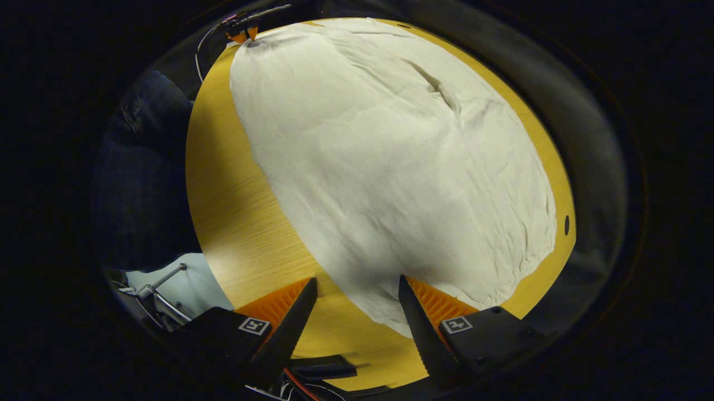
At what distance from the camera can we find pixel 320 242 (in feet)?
0.412

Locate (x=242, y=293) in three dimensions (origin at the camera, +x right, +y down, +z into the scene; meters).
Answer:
(-0.102, 0.090, 0.116)

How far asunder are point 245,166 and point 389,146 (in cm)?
12.5

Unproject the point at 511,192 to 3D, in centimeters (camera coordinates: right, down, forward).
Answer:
(17.0, -1.6, 14.4)

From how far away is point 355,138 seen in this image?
0.448ft

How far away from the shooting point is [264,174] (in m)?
0.130

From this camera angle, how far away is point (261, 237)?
0.406ft

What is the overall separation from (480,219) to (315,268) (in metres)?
0.148

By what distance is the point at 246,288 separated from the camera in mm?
117

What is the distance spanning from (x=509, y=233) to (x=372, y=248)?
0.144 metres

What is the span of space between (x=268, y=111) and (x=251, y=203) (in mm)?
104

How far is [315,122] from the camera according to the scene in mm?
137

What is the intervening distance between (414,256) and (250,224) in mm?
132

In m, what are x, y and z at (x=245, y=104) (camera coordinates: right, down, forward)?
(-0.124, -0.125, 0.137)

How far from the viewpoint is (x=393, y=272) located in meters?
0.124

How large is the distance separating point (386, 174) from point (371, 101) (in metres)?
0.086

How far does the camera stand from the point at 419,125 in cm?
14.3

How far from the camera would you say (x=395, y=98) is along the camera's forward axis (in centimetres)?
14.5
